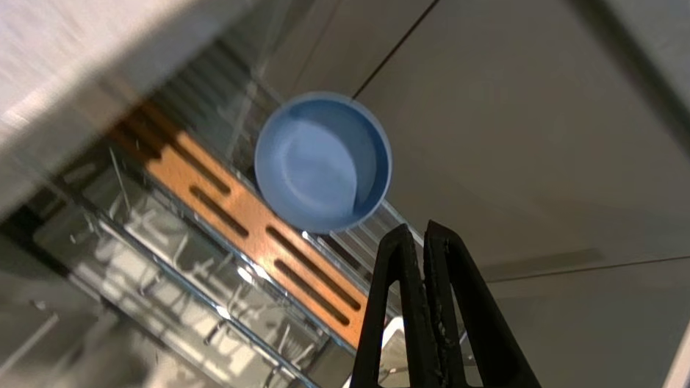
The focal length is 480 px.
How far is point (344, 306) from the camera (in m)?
0.416
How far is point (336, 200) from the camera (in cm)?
44.1
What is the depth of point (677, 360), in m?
0.302
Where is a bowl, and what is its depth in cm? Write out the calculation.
Location: (321, 162)
Edge pixels: (272, 112), (372, 212)
Apparent size = √((372 - 272)² + (212 - 112)²) = 141 px
Real size ≈ 12.4 cm
Depth = focal length × real size / apparent size = 480 × 12.4 / 141 = 42.2 cm
